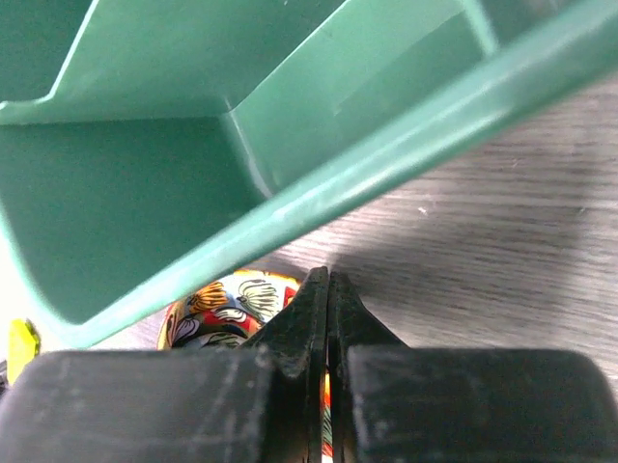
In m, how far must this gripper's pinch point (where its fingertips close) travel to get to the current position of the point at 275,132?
0.057

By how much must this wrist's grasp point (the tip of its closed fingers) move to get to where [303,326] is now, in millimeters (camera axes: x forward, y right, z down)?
(-58, -8, 3)

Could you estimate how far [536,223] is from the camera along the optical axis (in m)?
0.105

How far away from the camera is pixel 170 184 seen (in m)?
0.139

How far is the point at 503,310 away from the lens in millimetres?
116

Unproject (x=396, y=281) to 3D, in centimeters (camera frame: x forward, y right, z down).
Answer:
(13.7, 2.9, 1.6)

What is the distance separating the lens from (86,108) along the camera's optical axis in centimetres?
12.2

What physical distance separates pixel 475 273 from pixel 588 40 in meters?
0.099

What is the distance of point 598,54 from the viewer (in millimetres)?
29

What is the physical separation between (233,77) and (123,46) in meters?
0.041

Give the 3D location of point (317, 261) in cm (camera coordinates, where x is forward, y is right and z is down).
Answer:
(15.8, 0.3, 1.1)

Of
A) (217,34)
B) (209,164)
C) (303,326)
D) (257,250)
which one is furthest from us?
(209,164)

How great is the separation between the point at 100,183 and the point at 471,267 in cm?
11.1

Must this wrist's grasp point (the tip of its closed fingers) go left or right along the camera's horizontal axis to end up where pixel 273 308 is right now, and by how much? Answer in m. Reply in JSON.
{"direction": "left", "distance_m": 0.020}

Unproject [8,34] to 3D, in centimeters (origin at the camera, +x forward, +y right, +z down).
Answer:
(12.1, -8.3, -5.5)

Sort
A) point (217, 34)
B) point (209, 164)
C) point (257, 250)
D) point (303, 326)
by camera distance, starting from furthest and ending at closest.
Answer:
point (209, 164), point (217, 34), point (303, 326), point (257, 250)

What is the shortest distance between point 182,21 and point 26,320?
1.355 feet

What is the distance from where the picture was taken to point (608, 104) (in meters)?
0.090

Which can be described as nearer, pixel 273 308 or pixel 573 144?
pixel 573 144

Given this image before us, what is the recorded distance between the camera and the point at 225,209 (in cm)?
14.9

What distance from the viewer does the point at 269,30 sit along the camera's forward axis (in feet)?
0.404

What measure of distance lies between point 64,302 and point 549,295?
0.123 meters

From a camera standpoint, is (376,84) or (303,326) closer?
(303,326)

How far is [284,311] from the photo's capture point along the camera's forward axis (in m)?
0.103

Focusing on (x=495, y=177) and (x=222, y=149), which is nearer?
(x=495, y=177)

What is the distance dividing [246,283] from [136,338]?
148 millimetres
